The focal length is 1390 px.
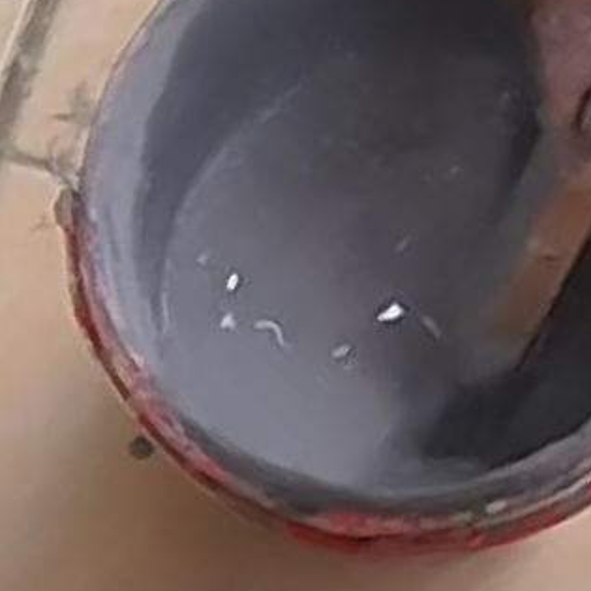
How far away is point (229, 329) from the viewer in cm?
46.1

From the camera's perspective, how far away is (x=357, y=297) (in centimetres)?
47.4

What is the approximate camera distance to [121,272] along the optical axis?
418mm

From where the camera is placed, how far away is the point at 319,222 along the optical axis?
1.570 ft

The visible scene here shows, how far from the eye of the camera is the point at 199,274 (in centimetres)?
46.0

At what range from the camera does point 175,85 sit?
0.449 metres

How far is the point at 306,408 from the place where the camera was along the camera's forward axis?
0.465 m

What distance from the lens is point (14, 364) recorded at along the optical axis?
0.563 metres

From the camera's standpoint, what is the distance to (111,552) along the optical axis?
541 mm
